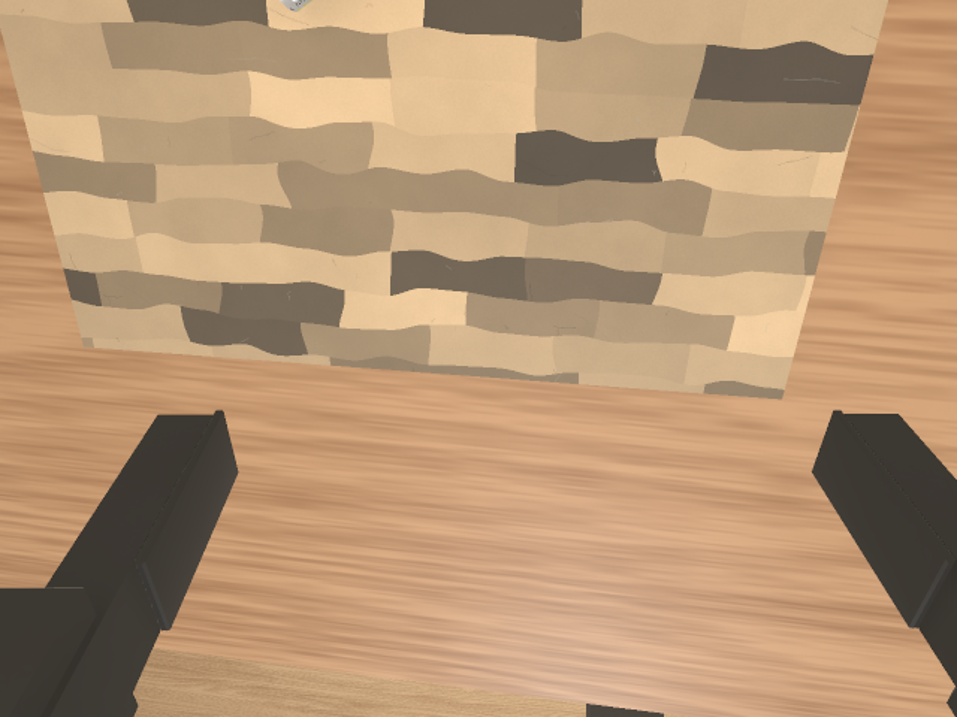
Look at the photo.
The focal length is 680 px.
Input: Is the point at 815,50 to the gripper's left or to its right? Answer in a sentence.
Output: Aligning the TCP with the point at 815,50 requires a shift to the right.
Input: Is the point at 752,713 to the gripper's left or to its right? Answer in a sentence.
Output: Aligning the TCP with the point at 752,713 requires a shift to the right.
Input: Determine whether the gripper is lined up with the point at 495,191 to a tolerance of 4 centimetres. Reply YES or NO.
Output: YES
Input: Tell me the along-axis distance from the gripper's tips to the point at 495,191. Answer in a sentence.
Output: The along-axis distance from the fingertips to the point at 495,191 works out to 19.2 centimetres.
